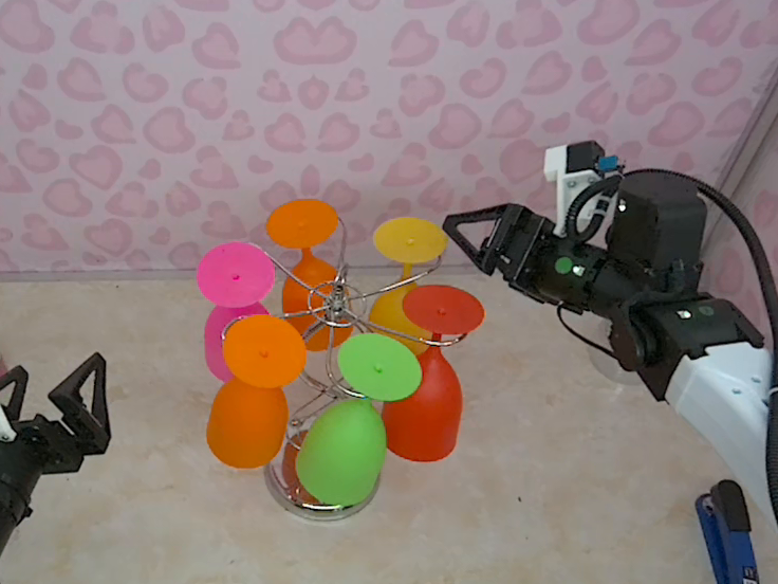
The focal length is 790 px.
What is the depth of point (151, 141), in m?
1.084
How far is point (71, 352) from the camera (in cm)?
113.7
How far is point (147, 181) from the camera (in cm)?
113.3
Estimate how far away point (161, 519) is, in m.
0.976
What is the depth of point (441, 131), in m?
1.081
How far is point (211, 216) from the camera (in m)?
1.185
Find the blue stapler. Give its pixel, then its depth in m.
(721, 511), 0.926 m
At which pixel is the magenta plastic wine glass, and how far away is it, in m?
(235, 278), 0.767 m
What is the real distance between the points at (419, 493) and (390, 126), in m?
0.489
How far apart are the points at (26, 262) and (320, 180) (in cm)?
48.1
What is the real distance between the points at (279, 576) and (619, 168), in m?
0.564
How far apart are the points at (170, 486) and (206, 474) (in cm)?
4.7
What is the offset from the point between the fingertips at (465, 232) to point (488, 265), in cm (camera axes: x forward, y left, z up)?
-8.6, 0.0, -4.1
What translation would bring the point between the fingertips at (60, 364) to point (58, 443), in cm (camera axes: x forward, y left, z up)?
-8.1, -2.0, -6.2
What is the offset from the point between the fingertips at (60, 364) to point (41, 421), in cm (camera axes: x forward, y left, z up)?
-9.8, -1.1, -4.2
